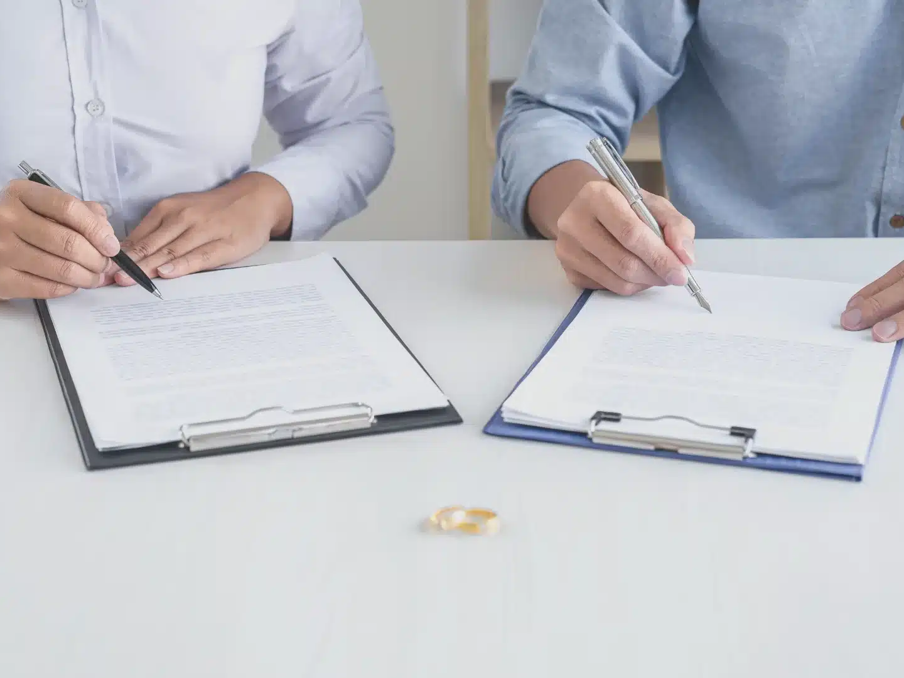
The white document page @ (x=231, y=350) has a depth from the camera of 109.4cm.
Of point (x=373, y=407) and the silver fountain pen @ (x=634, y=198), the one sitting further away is the silver fountain pen @ (x=634, y=198).
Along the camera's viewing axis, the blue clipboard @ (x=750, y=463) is 96.3cm out.
